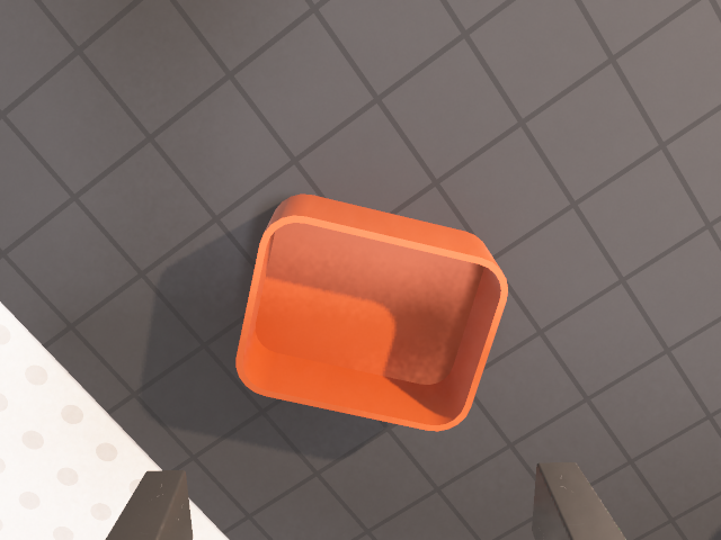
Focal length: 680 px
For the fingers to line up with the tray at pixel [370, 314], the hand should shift 5 mm right.
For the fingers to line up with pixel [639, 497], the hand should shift 140 mm right.
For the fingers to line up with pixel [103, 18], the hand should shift 100 mm left.
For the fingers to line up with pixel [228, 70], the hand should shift 52 mm left.
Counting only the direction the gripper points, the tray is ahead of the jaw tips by 143 mm.
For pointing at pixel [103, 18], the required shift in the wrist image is up.
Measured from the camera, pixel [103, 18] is 265 mm away.
